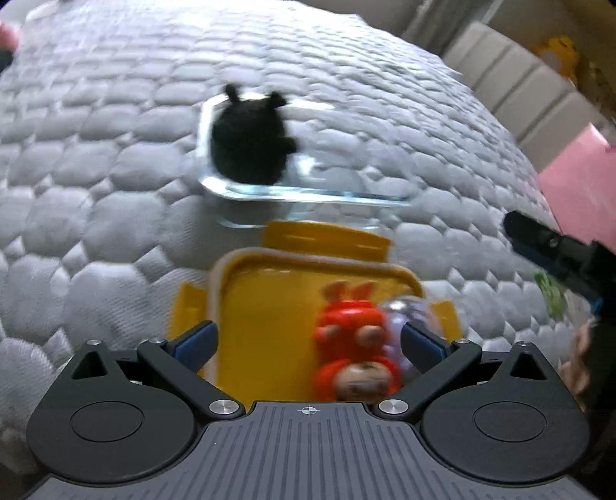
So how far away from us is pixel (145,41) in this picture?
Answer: 37.2 centimeters.
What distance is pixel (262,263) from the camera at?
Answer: 21.1 centimeters, roughly.
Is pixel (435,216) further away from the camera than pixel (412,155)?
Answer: no
